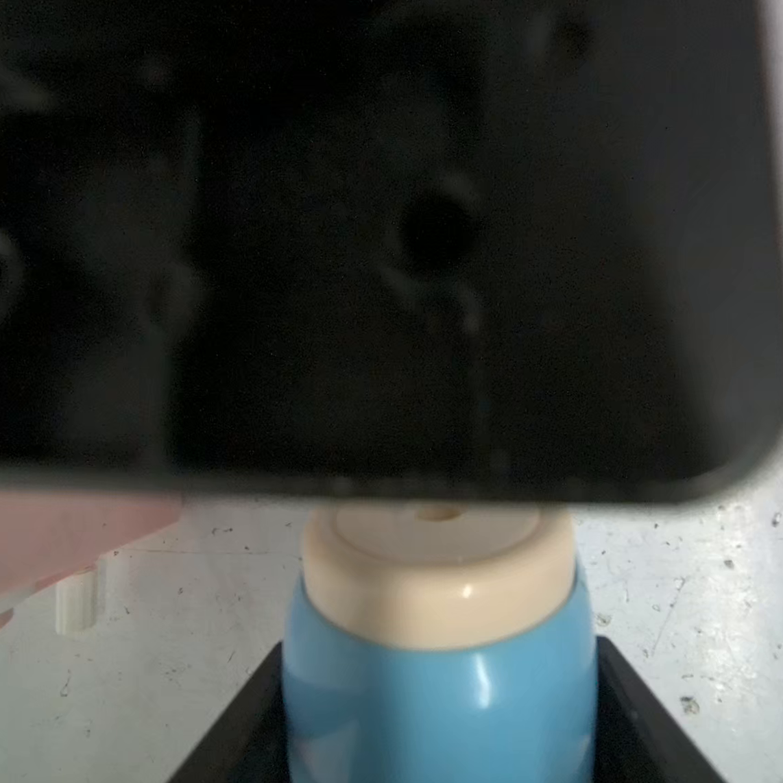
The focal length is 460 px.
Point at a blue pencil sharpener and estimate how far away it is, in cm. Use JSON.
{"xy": [439, 702], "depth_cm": 6.1}
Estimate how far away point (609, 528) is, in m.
0.14
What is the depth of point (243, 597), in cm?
15.9
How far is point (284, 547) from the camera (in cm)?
15.6
